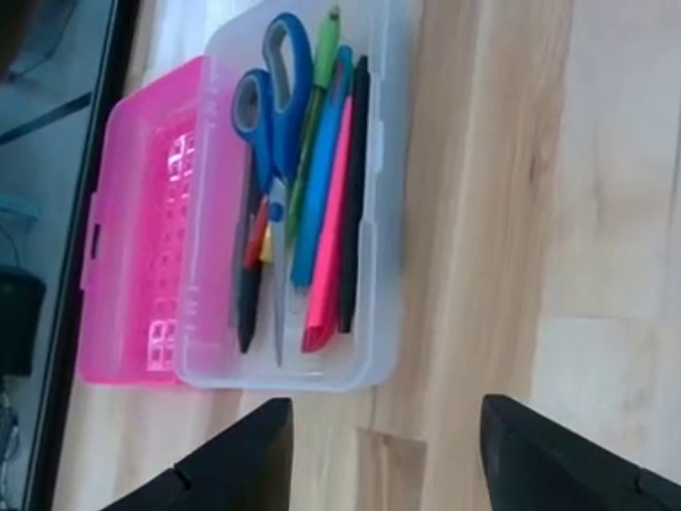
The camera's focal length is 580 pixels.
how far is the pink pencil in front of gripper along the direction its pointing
184 mm.
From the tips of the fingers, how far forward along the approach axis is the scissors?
244 mm.
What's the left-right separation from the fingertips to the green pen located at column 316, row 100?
22 mm to the left.
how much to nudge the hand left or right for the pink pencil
16 mm to the left.
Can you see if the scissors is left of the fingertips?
Yep.
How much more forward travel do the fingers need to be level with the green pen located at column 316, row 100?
228 mm.
